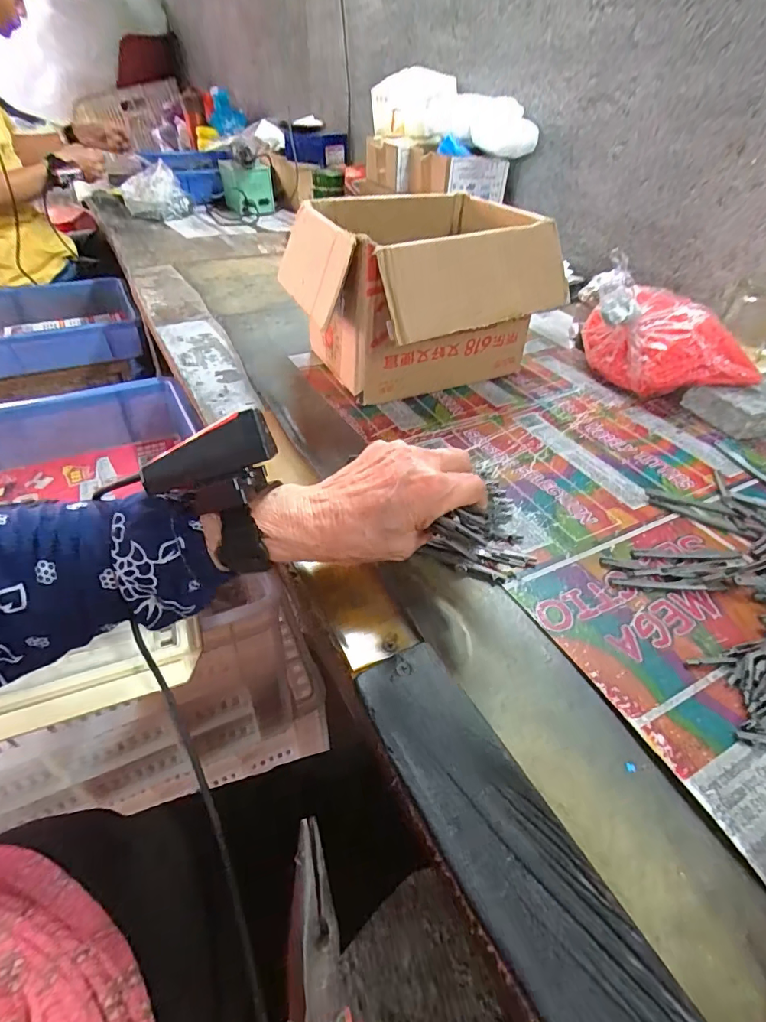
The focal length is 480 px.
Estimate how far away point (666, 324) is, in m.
0.466
